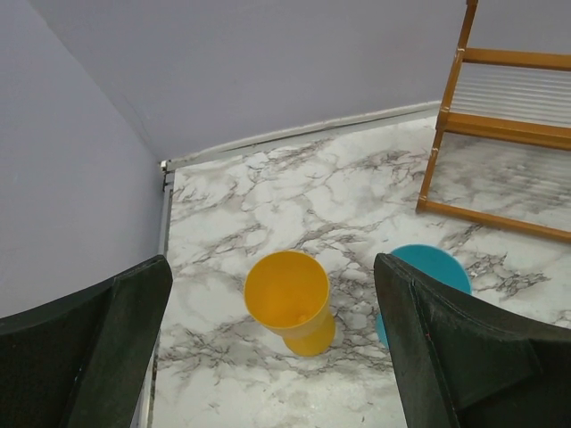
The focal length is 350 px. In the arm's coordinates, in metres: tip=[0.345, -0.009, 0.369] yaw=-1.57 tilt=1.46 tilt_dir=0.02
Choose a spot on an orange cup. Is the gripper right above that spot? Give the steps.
Orange cup: pixel (286, 289)
Going straight down, the gripper lands at: (332, 385)
Gap right in the image ≈ -0.038 m
Gap up in the image ≈ 0.089 m
Image right, in the arm's axes = (cos(yaw), sin(yaw)) = (cos(-1.57), sin(-1.57)) = (0.001, -1.000)
Image up, in the arm's axes = (-sin(yaw), cos(yaw)) = (1.000, 0.001)
Move = gap right × image right + gap up × image up = -0.038 × (0.001, -1.000) + 0.089 × (1.000, 0.001) = (0.089, 0.038) m
Target = tip + move = (0.345, -0.009) + (0.089, 0.038) = (0.434, 0.029) m
Length of the move = √(0.089² + 0.038²) = 0.097 m
Lined up (within 0.02 m)? 0.097 ≥ 0.02, so no
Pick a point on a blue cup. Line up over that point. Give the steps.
Blue cup: pixel (429, 259)
Going straight down, the gripper lands at: (332, 385)
Gap right in the image ≈ 0.114 m
Gap up in the image ≈ 0.088 m
Image right, in the arm's axes = (cos(yaw), sin(yaw)) = (cos(-1.57), sin(-1.57)) = (0.001, -1.000)
Image up, in the arm's axes = (-sin(yaw), cos(yaw)) = (1.000, 0.001)
Move = gap right × image right + gap up × image up = 0.114 × (0.001, -1.000) + 0.088 × (1.000, 0.001) = (0.088, -0.114) m
Target = tip + move = (0.345, -0.009) + (0.088, -0.114) = (0.433, -0.123) m
Length of the move = √(0.088² + (-0.114)²) = 0.144 m
Lined up to begin with (within 0.02 m)? 0.144 ≥ 0.02, so no
